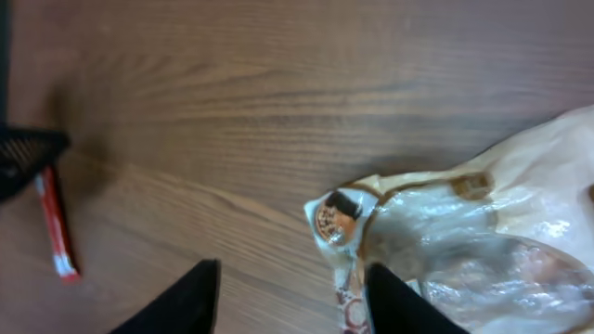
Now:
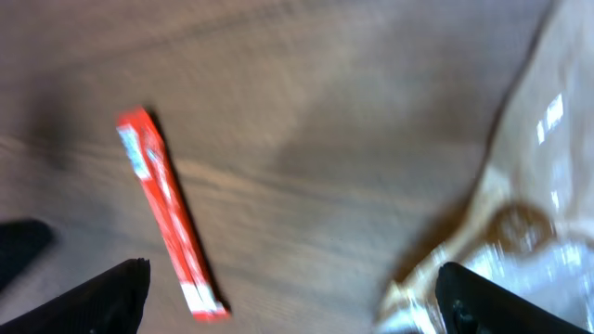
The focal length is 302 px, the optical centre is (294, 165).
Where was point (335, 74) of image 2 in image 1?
[362, 162]
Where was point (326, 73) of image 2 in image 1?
[357, 161]
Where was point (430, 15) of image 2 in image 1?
[420, 141]
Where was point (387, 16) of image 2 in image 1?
[397, 137]
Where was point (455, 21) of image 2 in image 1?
[432, 147]
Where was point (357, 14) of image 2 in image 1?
[380, 132]
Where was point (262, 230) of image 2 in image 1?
[295, 255]
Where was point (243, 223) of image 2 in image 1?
[282, 249]
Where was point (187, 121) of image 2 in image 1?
[256, 173]
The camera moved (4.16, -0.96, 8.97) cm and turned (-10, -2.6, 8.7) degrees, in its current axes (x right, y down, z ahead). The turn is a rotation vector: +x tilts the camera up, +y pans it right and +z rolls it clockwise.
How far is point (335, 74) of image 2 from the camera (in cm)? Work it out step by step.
Match in image 1: (362, 162)
Lens distortion: small
With the camera's turn undone = (362, 162) rotated by (10, 2.6, -8.7) degrees = (373, 97)
Shift in x = 373 − 335 = 38 px
Pixels from centre = 373 − 294 = 79 px
Depth = (focal length × move right − pixels from centre × move ahead) ÷ shift = (302 × 4.16 − 79 × 8.97) ÷ 38 = (1256.32 − 708.63) ÷ 38 = 547.69 ÷ 38 = 14.4 cm
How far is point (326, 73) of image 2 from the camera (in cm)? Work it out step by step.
Match in image 1: (357, 161)
Lens distortion: small
With the camera's turn undone = (357, 161) rotated by (10, 2.6, -8.7) degrees = (367, 97)
Shift in x = 367 − 326 = 41 px
Pixels from centre = 367 − 294 = 73 px
Depth = (focal length × move right − pixels from centre × move ahead) ÷ shift = (302 × 4.16 − 73 × 8.97) ÷ 41 = (1256.32 − 654.81) ÷ 41 = 601.51 ÷ 41 = 14.7 cm
